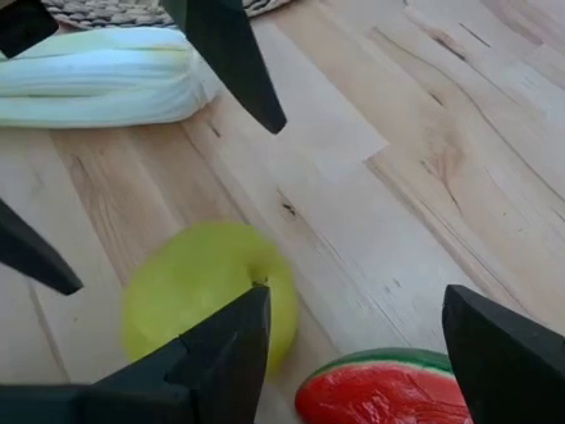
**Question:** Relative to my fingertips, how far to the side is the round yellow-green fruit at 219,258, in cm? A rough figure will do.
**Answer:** Left by 5 centimetres

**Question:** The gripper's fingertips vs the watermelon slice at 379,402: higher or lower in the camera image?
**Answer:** Higher

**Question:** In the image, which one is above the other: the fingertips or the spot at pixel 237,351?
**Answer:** The fingertips

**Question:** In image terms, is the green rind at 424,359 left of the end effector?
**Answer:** No

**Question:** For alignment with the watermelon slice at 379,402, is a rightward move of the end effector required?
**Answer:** Yes

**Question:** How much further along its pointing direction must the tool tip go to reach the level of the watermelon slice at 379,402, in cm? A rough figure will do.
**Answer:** Approx. 4 centimetres

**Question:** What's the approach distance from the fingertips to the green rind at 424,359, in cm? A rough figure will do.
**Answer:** Approx. 4 centimetres

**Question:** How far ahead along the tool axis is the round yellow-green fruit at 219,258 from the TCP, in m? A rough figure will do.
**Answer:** Approx. 0.06 metres

